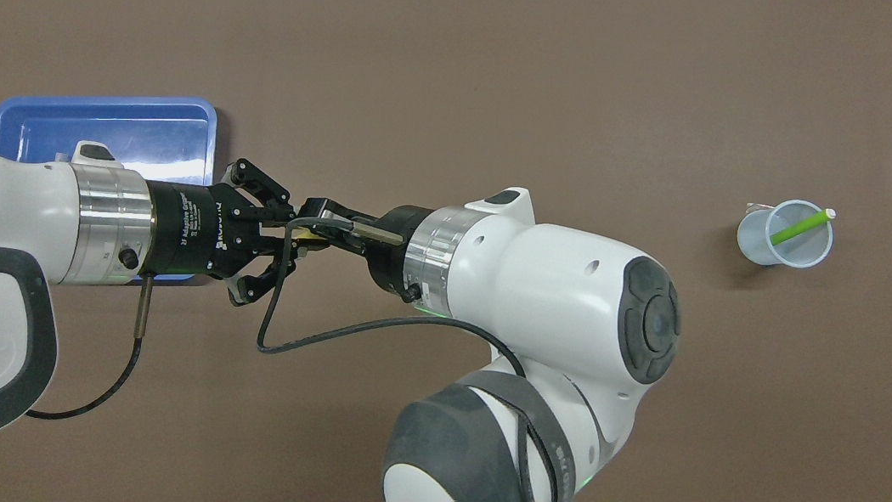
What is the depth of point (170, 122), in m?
0.883
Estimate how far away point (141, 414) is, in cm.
82.4
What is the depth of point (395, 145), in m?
0.895
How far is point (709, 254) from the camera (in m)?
0.878
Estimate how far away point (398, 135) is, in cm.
89.5
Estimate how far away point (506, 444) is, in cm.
32.2
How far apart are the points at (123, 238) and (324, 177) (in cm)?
47.8
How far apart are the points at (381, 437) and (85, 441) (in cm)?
41.6
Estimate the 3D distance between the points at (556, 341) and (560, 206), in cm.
56.1
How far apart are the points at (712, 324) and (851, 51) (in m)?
0.494
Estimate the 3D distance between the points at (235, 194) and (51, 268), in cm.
15.8
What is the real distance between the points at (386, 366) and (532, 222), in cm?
45.7
